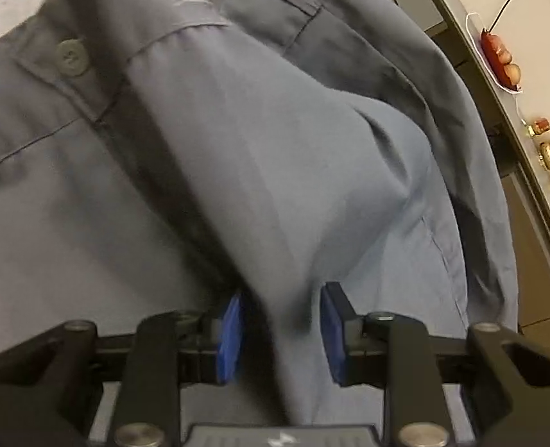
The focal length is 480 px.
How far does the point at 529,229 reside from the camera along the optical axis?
1.390 metres

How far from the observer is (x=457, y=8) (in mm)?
1318

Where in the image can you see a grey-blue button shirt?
(215, 147)

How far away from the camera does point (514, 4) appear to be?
1393 mm

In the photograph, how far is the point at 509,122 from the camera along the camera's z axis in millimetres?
1330

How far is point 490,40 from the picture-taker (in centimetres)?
138.8

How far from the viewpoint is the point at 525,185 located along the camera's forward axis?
1.378 meters
